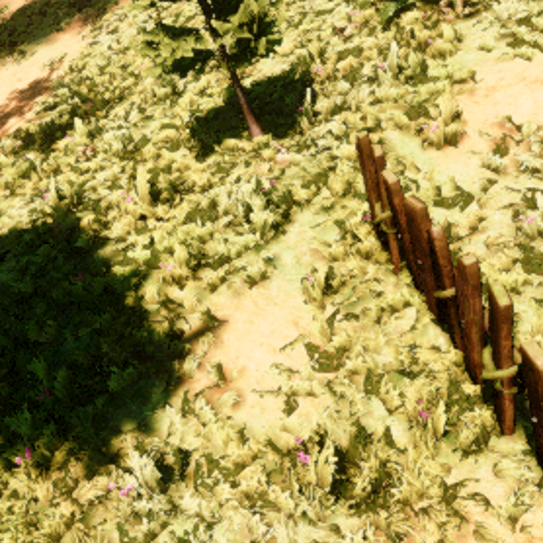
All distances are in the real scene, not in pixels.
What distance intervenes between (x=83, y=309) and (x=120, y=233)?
1.16 metres

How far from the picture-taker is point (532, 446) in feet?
15.2

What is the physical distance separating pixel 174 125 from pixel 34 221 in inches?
106

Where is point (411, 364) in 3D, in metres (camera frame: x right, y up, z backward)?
(1.09, -0.73, -5.21)

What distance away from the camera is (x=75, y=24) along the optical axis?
1645 centimetres

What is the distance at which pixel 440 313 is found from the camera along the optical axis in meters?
5.37

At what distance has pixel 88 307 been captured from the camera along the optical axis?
610 centimetres

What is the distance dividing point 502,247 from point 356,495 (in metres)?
2.77

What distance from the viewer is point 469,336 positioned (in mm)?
4619

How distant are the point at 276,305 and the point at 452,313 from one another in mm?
1709

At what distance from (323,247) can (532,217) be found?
1.91m

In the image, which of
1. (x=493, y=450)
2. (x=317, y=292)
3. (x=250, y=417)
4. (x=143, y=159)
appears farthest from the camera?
(x=143, y=159)

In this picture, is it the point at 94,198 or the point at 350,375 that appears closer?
the point at 350,375

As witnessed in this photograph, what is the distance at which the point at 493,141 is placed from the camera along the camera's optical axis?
6.71m

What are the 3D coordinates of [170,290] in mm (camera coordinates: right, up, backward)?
(-1030, -167, -6190)

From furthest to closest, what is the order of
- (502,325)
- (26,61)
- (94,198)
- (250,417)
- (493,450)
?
1. (26,61)
2. (94,198)
3. (250,417)
4. (493,450)
5. (502,325)

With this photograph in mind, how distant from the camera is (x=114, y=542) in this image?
14.9ft

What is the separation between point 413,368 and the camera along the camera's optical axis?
16.9ft

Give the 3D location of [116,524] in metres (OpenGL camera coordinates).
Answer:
(-1.16, -1.83, -4.61)

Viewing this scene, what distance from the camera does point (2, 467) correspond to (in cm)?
491

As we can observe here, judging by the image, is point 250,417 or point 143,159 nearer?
point 250,417

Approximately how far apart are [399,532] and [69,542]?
7.51ft

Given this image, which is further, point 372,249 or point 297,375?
point 372,249
